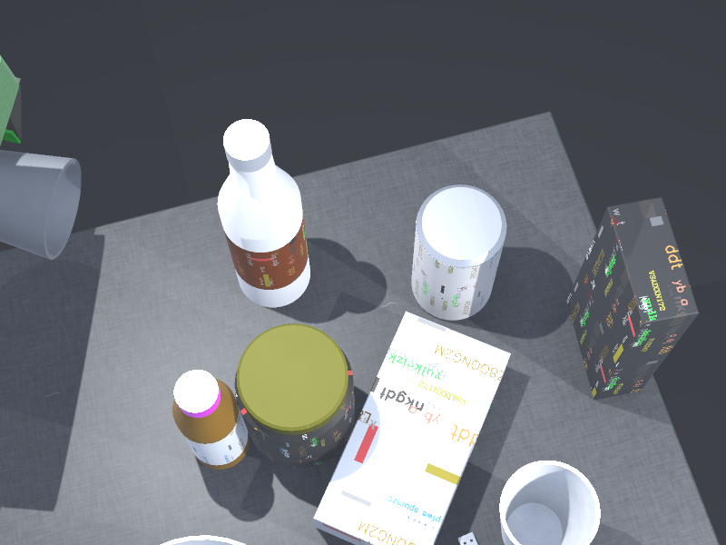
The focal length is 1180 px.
Which is further off, the can located at (x=456, y=251) or the spot at pixel (x=193, y=163)? Answer: The more distant is the spot at pixel (x=193, y=163).
Which is further off, the bottle located at (x=262, y=219) or the spot at pixel (x=688, y=31)? Answer: The more distant is the spot at pixel (x=688, y=31).
Which is further off, the spot at pixel (x=600, y=437) or the spot at pixel (x=145, y=21)? Answer: The more distant is the spot at pixel (x=145, y=21).
Which is further off, the spot at pixel (x=670, y=360) or the spot at pixel (x=411, y=440)? Answer: The more distant is the spot at pixel (x=670, y=360).
Need depth of the jar located at (x=296, y=395) from the camera. Answer in cm. Round it. Answer: Its depth is about 82 cm.
From the camera, how far is the spot at pixel (x=591, y=336)? Answer in cm. Round it. Answer: Roughly 90 cm from the viewpoint.
